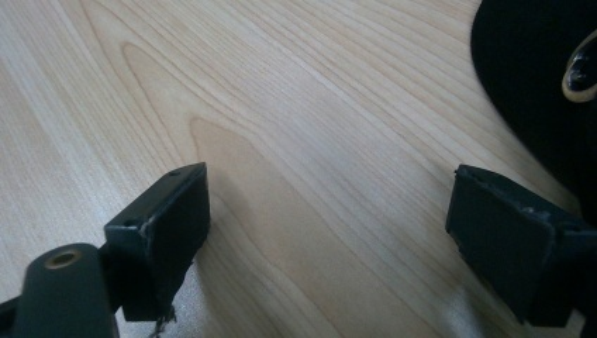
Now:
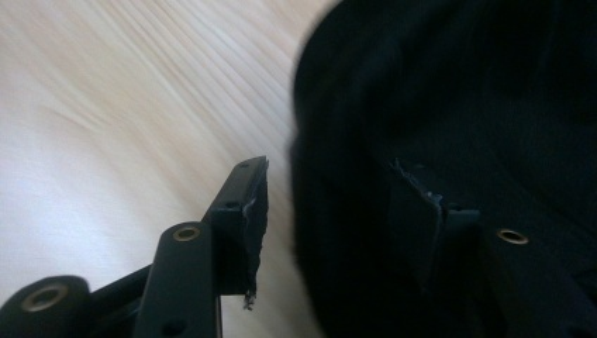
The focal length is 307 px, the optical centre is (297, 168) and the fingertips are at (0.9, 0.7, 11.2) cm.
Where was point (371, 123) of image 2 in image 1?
out of view
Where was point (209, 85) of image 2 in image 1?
[375, 78]
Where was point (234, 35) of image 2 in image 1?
[383, 22]
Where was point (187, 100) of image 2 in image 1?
[355, 97]
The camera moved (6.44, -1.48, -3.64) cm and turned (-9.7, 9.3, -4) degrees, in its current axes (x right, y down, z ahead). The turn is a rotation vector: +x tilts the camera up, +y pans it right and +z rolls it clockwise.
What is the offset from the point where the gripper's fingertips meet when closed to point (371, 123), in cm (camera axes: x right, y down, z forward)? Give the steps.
In image 1: out of view, so can't triangulate
Estimated depth ≈ 16.9 cm
Right of the camera = (x - centre x) * depth / focal length = (371 - 297) * 16.9 / 307 = 4.1 cm
Down from the camera = (y - centre y) * depth / focal length = (123 - 168) * 16.9 / 307 = -2.5 cm
From the fingertips = (right, down, depth) - fingertips = (4.1, -2.5, 16.9) - (0.9, 0.7, 11.2) = (3.2, -3.2, 5.7) cm
Between the fingers? no
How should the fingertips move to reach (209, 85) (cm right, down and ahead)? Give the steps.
In image 1: (375, 78)
Lens distortion: small
Corrected for the turn = (375, 78) rotated by (9.7, -9.3, 4) degrees = (335, 26)
Shift in x = 335 - 209 = 126 px
Pixels from centre = 335 - 297 = 38 px
Depth = (focal length * move right - pixels from centre * move ahead) / shift = (307 * 6.44 - 38 * (-3.64)) / 126 = (1977.08 - (-138.32)) / 126 = 2115.4 / 126 = 16.8 cm
Right of the camera = (x - centre x) * depth / focal length = (209 - 297) * 16.8 / 307 = -4.8 cm
Down from the camera = (y - centre y) * depth / focal length = (85 - 168) * 16.8 / 307 = -4.5 cm
From the fingertips = (right, down, depth) - fingertips = (-4.8, -4.5, 16.8) - (0.9, 0.7, 11.2) = (-5.7, -5.2, 5.6) cm
Between the fingers? no
